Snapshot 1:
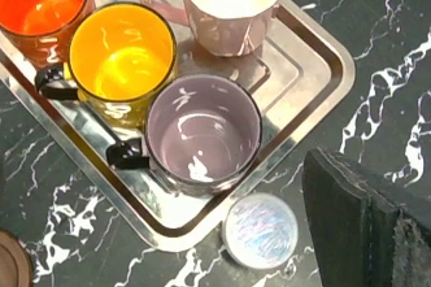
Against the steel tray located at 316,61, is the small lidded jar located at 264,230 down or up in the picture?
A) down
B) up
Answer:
A
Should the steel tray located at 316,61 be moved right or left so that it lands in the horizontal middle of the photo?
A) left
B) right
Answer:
A
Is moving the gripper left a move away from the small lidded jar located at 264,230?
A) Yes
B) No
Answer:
A
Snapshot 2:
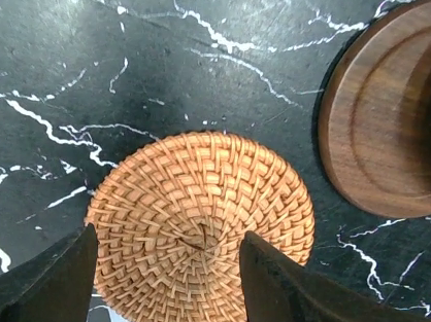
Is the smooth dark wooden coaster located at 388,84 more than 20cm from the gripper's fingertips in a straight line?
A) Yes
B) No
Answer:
B
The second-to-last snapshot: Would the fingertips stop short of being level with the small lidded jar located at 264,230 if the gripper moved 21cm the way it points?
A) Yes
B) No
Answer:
B
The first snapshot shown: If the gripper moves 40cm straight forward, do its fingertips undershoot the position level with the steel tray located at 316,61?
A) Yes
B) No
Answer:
B
